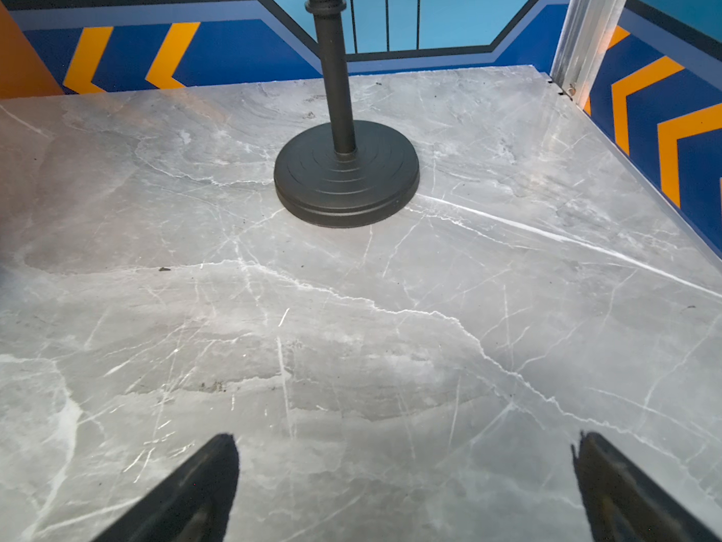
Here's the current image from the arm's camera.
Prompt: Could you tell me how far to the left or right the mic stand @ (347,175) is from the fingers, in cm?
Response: 4.0 centimetres left to line up with the mic stand @ (347,175).

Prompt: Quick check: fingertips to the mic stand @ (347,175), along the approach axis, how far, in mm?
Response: 189 millimetres ahead.

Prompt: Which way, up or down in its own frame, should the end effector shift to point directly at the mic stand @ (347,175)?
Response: To aim directly at the mic stand @ (347,175), the end effector must shift, in its own frame, up.

